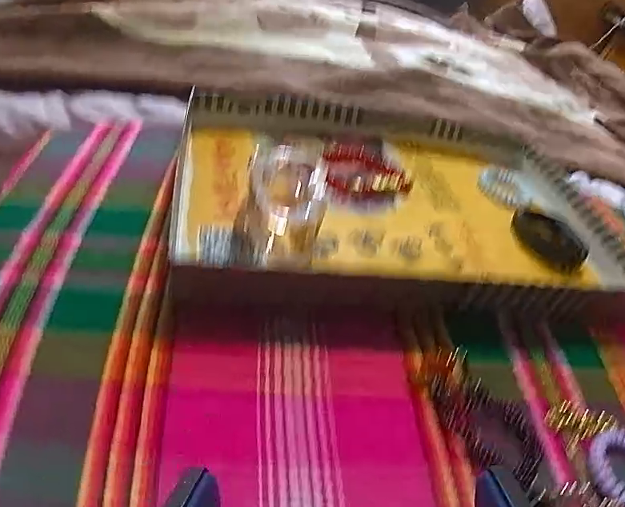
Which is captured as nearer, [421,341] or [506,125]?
[421,341]

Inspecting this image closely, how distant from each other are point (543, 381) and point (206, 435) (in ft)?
0.601

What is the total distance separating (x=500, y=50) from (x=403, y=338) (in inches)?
64.23

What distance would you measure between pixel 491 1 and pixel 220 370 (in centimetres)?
258.9

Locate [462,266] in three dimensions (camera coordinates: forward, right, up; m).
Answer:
(0.311, 0.098, -0.007)

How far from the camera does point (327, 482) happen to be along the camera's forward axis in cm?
17.8

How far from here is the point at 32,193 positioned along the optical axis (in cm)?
30.0

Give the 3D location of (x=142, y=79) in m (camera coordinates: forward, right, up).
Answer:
(0.561, -0.211, 0.222)

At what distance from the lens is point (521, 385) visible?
9.51 inches

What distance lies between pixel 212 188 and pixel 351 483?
0.222 metres

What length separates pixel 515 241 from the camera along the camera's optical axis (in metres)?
0.356

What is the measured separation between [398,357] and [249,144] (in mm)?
230

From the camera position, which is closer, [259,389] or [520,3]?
[259,389]

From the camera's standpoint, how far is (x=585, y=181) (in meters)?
0.671

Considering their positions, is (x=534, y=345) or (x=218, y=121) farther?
(x=218, y=121)

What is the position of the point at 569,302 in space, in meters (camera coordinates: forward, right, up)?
(0.279, 0.161, -0.026)

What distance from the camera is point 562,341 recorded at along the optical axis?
279 mm

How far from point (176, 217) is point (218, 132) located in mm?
171

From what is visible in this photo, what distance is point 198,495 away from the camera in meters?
0.099

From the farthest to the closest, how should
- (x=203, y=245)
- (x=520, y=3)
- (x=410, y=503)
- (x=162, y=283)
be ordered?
(x=520, y=3)
(x=203, y=245)
(x=162, y=283)
(x=410, y=503)

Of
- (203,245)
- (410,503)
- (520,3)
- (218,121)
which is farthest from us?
(520,3)

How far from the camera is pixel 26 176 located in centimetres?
31.8

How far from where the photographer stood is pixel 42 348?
0.204 m
